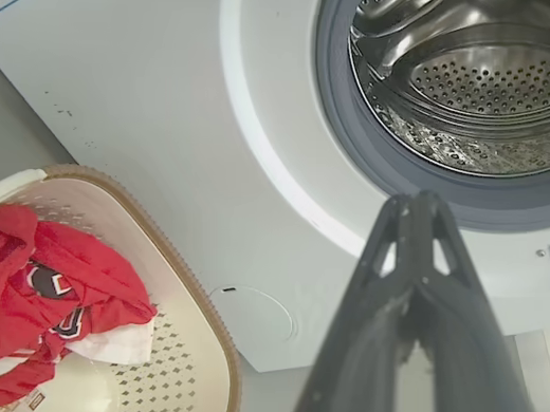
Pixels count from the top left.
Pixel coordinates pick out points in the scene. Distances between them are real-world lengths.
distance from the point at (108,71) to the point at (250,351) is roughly 40.6 cm
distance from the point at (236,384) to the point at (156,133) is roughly 26.4 cm
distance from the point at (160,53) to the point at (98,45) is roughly 6.0 cm
